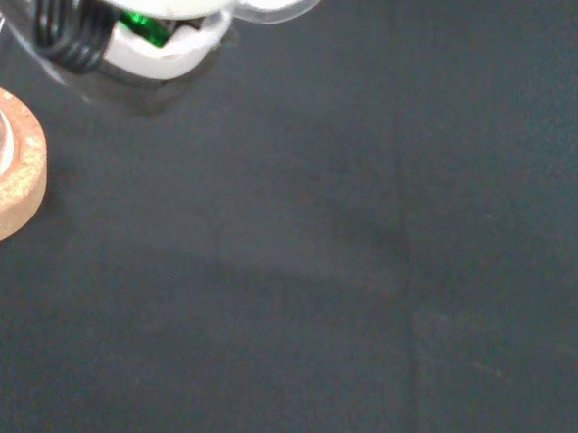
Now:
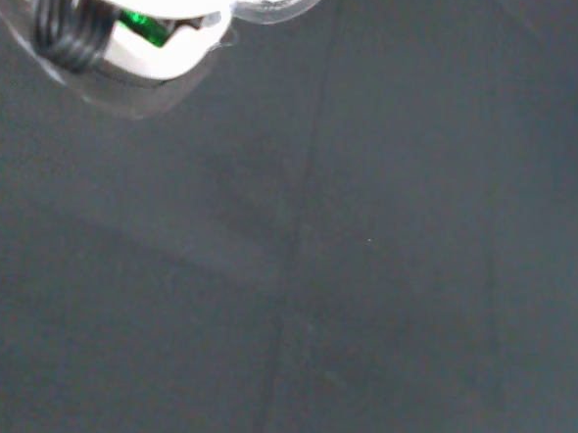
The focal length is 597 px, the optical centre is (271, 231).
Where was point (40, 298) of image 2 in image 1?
[157, 337]
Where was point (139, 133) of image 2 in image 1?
[218, 164]
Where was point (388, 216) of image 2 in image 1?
[501, 187]
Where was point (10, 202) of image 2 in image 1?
[111, 253]
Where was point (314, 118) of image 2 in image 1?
[392, 108]
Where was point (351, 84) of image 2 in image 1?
[422, 67]
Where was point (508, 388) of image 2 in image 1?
out of view
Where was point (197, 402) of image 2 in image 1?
[337, 416]
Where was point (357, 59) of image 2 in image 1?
[422, 41]
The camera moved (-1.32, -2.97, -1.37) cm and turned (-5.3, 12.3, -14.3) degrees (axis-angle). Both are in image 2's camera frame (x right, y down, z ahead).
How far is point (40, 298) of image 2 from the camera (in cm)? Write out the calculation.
Same point in image 1: (157, 337)
Lens distortion: small
Corrected for the turn = (157, 337) rotated by (5.3, -12.3, 14.3) degrees = (2, 237)
Disparity in y = 237 − 298 = -61 px
Pixels from centre = 237 − 231 = 6 px
Depth = (focal length × move down − pixels from centre × move ahead) / disparity = (597 × (-2.97) − 6 × (-1.37)) / (-61) = (-1773.09 − (-8.22)) / (-61) = -1764.87 / (-61) = 28.9 cm
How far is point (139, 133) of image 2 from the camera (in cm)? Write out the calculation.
Same point in image 1: (218, 164)
Lens distortion: small
Corrected for the turn = (218, 164) rotated by (5.3, -12.3, 14.3) degrees = (110, 76)
Disparity in y = 76 − 133 = -57 px
Pixels from centre = 76 − 231 = -155 px
Depth = (focal length × move down − pixels from centre × move ahead) / disparity = (597 × (-2.97) − (-155) × (-1.37)) / (-57) = (-1773.09 − 212.35) / (-57) = -1985.44 / (-57) = 34.8 cm
